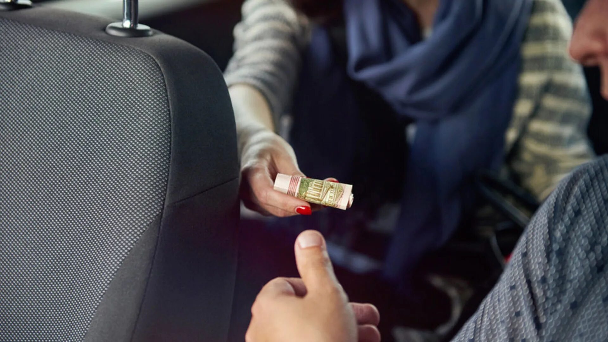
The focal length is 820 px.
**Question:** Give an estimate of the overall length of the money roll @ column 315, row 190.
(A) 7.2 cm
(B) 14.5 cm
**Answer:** A

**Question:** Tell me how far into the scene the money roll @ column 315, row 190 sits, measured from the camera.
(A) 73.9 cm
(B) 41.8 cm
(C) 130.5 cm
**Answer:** A

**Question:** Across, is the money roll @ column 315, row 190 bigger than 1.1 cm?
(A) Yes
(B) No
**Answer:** A

